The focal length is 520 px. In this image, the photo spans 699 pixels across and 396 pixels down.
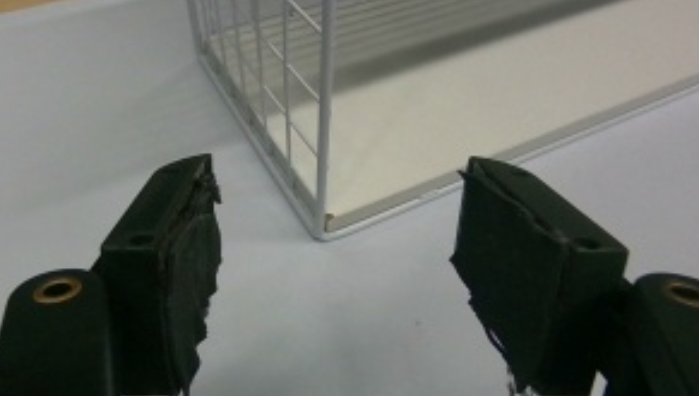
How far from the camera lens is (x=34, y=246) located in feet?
0.690

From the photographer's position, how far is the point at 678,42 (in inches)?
12.57

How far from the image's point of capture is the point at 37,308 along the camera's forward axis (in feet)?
0.205

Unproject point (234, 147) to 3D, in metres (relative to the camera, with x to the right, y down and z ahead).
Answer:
(-0.059, -0.026, 0.258)

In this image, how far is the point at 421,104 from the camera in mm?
265

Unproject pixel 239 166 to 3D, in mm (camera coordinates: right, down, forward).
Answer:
(-54, -15, 249)

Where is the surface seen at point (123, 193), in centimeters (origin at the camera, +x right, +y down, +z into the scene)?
(-10.6, -0.2, 23.3)

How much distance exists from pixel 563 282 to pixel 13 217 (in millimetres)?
231

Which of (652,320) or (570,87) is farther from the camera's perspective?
(570,87)

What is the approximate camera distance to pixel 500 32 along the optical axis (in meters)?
0.315

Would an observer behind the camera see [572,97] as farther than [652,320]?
Yes

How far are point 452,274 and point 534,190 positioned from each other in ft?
0.424

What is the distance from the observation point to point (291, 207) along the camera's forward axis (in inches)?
9.23

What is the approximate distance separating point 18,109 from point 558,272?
11.45 inches

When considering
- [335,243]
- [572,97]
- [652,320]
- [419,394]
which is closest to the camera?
[652,320]

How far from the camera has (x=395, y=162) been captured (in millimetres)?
238

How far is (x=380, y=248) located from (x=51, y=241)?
0.142 meters

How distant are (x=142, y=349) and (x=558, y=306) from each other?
0.061m

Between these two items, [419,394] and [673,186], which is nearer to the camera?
[419,394]

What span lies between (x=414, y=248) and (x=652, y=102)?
0.539 feet

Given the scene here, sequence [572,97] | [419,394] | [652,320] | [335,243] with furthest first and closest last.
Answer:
[572,97] > [335,243] > [419,394] > [652,320]

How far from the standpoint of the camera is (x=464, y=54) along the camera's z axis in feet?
0.976

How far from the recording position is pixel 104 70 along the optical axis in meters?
0.293
